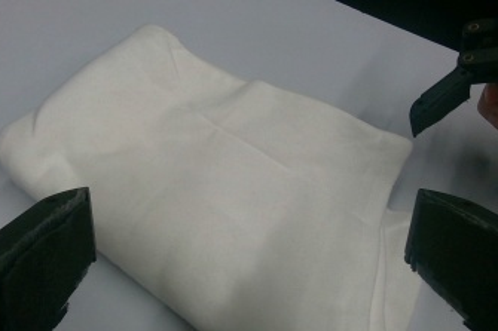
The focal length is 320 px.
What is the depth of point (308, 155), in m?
0.179
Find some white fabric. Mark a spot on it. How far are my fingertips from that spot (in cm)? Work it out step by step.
Where the fingertips would meet: pixel (249, 199), depth ≈ 11.4 cm
White fabric: pixel (238, 175), depth ≈ 16.8 cm
Ahead = object depth - fingertip depth = 16.8 - 11.4 = 5.4 cm
Right of the fingertips ≈ -0.1 cm
Down from the fingertips ≈ -0.9 cm
Total distance = √(ahead² + right² + down²) = √(5.4² + (-0.1)² + (-0.9)²) = 5.5 cm
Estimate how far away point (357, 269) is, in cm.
15.0
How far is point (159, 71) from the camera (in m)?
0.192
